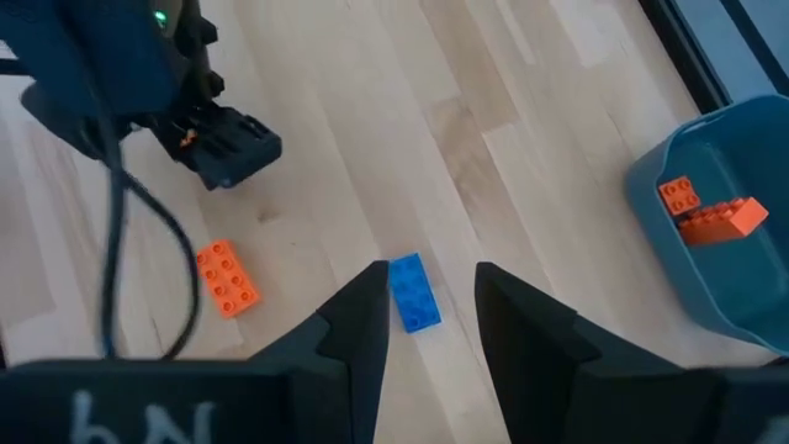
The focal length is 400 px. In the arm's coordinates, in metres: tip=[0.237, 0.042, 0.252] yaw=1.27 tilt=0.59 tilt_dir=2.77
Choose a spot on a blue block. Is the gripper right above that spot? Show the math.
Blue block: at (409, 285)
Going straight down, the gripper lands at: (388, 308)
Offset right in the picture ≈ 0.018 m
Offset up in the picture ≈ 0.019 m
Picture right, in the arm's axes = (cos(yaw), sin(yaw)) = (cos(1.27), sin(1.27)) = (0.296, 0.955)
Picture up, in the arm's axes = (-sin(yaw), cos(yaw)) = (-0.955, 0.296)
Move = offset right × picture right + offset up × picture up = 0.018 × (0.296, 0.955) + 0.019 × (-0.955, 0.296) = (-0.013, 0.023) m
New position = tip + move = (0.237, 0.042) + (-0.013, 0.023) = (0.224, 0.065) m
Distance to move = √((-0.013)² + 0.023²) = 0.026 m
Lined up (within 0.02 m)? 0.026 ≥ 0.02, so no
